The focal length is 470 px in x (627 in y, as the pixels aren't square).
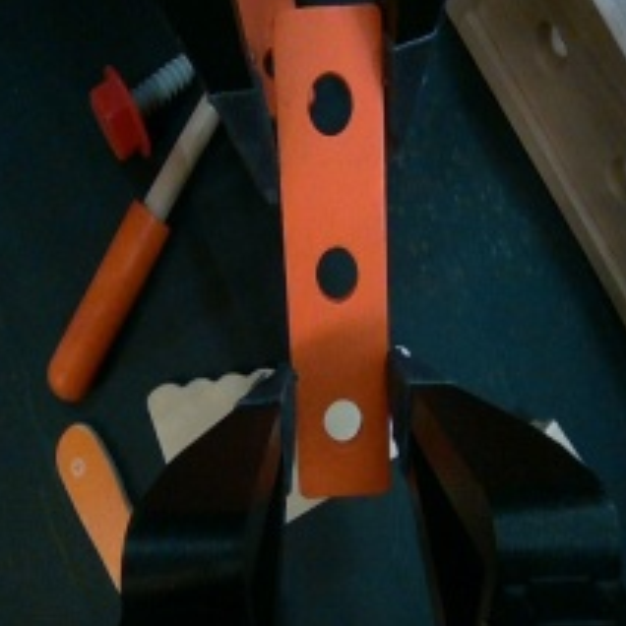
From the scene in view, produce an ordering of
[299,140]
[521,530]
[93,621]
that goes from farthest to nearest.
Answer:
1. [93,621]
2. [299,140]
3. [521,530]

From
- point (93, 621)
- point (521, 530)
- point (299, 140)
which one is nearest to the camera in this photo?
point (521, 530)

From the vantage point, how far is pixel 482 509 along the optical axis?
0.076m

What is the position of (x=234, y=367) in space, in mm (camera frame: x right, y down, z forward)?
(-37, 19, 221)

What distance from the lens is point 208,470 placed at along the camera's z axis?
0.084 meters

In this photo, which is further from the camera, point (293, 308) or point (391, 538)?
point (391, 538)

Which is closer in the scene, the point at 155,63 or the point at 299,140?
the point at 299,140

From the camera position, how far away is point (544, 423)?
20.6 cm

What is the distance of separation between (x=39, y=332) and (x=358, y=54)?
0.604 ft

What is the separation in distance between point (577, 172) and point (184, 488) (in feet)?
0.666

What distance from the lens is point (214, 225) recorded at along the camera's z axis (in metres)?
0.227

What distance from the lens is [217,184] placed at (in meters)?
0.229

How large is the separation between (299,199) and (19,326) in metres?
0.169

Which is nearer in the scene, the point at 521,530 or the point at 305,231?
the point at 521,530

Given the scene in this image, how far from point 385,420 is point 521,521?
0.070 m

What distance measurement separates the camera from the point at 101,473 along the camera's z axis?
21.4 centimetres

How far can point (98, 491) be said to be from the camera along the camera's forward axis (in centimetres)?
21.4

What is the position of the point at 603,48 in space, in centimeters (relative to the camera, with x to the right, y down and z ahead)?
(10.4, -7.1, 16.3)

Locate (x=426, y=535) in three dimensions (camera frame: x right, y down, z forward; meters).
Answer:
(0.027, 0.040, 0.110)

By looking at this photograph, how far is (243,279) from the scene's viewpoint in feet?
0.738

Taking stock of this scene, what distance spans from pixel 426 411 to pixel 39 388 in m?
0.197

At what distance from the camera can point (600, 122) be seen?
181 mm

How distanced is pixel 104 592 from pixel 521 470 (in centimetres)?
20.4
